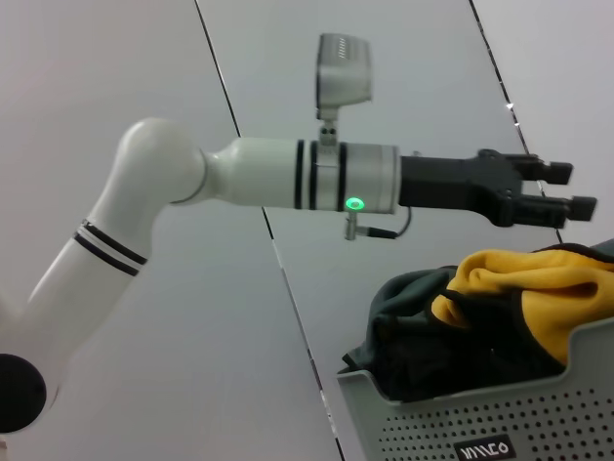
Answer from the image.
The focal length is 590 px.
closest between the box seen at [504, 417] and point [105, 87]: The box seen at [504, 417]
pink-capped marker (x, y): Not in this picture
